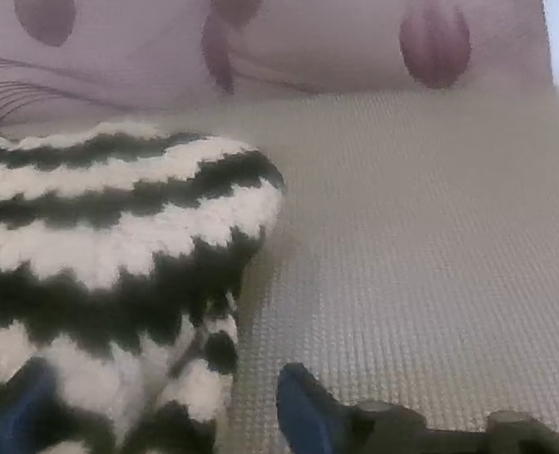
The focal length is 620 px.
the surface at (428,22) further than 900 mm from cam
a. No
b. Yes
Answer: a
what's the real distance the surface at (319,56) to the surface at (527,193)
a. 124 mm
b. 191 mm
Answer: b
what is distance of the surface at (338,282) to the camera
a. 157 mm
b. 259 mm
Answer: b
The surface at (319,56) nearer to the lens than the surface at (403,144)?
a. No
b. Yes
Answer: a
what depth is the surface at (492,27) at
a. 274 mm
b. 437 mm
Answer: b
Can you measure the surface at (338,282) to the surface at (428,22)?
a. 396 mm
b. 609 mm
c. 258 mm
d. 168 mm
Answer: c
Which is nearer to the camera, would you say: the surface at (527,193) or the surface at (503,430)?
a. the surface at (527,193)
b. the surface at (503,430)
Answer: b
